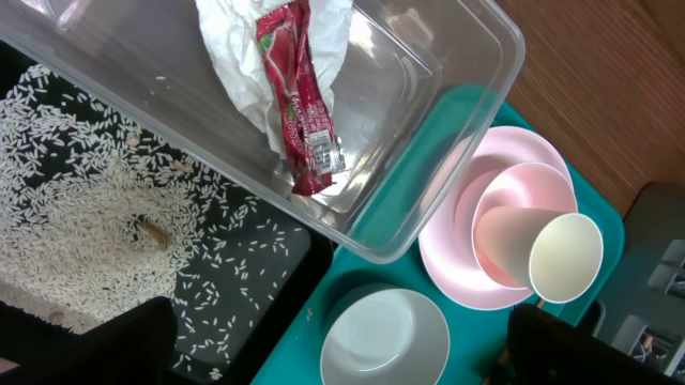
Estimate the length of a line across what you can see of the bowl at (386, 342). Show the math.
Physical size ≈ 11.2 cm
Edges: (326, 334), (448, 334)
Size in the image = 448 − 326 = 122 px
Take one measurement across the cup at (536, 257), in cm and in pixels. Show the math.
Physical size ≈ 6.6 cm
Edges: (533, 290), (542, 210)
Size in the image = √((542 − 533)² + (290 − 210)²) = 81 px
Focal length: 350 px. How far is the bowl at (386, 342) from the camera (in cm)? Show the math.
Distance = focal length × physical size / size in the image = 350 × 11.2 / 122 = 32.1 cm
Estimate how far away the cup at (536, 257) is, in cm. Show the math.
Distance = focal length × physical size / size in the image = 350 × 6.6 / 81 = 28.5 cm
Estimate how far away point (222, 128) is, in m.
0.28
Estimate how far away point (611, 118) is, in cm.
39.9
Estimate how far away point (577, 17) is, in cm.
36.8
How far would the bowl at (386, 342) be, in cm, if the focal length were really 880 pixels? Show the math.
Distance = focal length × physical size / size in the image = 880 × 11.2 / 122 = 80.8 cm
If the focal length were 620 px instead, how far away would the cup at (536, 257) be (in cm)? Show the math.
Distance = focal length × physical size / size in the image = 620 × 6.6 / 81 = 50.5 cm
